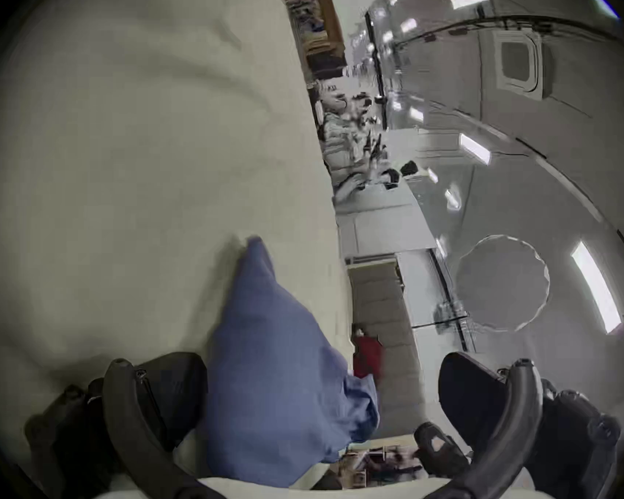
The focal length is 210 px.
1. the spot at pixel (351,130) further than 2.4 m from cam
Yes.
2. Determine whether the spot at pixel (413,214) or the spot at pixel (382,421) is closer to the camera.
The spot at pixel (382,421).
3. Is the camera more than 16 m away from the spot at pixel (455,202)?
No.
